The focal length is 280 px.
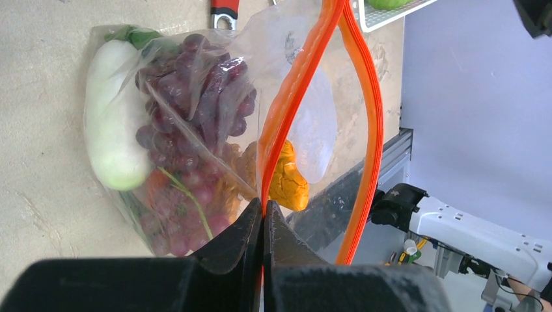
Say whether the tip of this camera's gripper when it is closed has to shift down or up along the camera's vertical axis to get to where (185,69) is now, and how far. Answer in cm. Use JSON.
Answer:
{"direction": "up", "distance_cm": 8.7}

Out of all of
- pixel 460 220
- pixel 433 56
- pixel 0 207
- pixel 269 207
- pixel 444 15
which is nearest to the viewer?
pixel 269 207

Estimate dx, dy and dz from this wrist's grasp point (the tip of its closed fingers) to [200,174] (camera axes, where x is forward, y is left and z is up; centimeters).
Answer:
(5.2, 5.0, 1.2)

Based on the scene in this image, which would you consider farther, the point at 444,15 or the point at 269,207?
the point at 444,15

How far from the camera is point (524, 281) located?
41.6 cm

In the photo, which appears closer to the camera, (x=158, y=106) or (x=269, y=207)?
(x=269, y=207)

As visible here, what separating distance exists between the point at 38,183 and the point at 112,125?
3.73 inches

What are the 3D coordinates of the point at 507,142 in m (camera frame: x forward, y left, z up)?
(0.629, -0.516, 0.033)

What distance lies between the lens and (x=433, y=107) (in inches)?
28.26

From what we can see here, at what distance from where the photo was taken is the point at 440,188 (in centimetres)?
79.2

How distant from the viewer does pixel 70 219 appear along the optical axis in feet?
0.90

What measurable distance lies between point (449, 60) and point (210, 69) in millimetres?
653

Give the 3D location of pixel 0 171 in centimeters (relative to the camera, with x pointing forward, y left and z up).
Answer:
(23.3, 23.3, -1.2)

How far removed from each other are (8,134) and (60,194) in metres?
0.07

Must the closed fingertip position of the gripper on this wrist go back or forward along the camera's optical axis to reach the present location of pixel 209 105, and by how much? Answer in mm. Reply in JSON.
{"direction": "forward", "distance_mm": 46}

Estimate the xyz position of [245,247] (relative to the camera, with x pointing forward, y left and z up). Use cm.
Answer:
(8.4, 1.0, -2.7)

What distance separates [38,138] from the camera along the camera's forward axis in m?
0.24

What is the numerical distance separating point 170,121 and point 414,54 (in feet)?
2.26

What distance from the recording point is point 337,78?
51.3cm

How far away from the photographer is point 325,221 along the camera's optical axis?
0.59 meters

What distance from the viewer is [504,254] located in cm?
43.1

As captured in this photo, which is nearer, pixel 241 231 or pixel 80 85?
pixel 241 231

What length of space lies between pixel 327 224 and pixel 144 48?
1.587 feet

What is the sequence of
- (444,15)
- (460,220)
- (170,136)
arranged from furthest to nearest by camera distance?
(444,15) > (460,220) > (170,136)

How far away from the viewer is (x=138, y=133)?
0.771 ft

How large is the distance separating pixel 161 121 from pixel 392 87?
594 mm

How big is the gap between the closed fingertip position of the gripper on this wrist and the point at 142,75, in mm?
157
